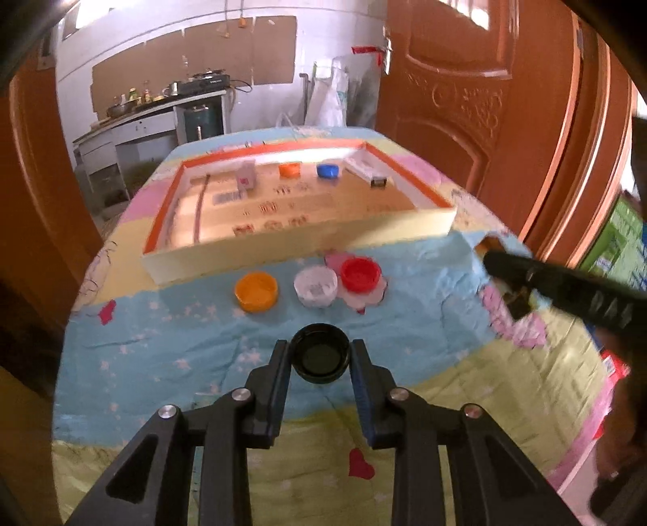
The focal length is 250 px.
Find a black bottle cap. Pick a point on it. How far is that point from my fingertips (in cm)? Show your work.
Where the fingertips would meet: pixel (320, 347), depth ~ 13.1 cm
Black bottle cap: pixel (320, 349), depth ~ 12.3 cm
Forward = object depth - fingertip depth = 12.3 - 13.1 = -0.8 cm
Right of the fingertips ~ 0.0 cm
Down from the fingertips ~ -0.1 cm
Total distance = sqrt(forward**2 + right**2 + down**2) = sqrt((-0.8)**2 + 0.0**2 + (-0.1)**2) = 0.8 cm
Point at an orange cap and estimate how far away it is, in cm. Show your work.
Location: (257, 289)
Opposite edges: (234, 292), (278, 292)
Size in the image = 278 - 234 = 44 px
Actual size ~ 3.1 cm
Distance from the camera = focal length * actual size / size in the image = 250 * 3.1 / 44 = 17.6 cm
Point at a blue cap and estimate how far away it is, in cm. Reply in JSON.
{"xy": [324, 170], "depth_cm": 30.3}
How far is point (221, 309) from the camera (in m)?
0.168
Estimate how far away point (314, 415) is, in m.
0.125
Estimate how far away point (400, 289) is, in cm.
18.9
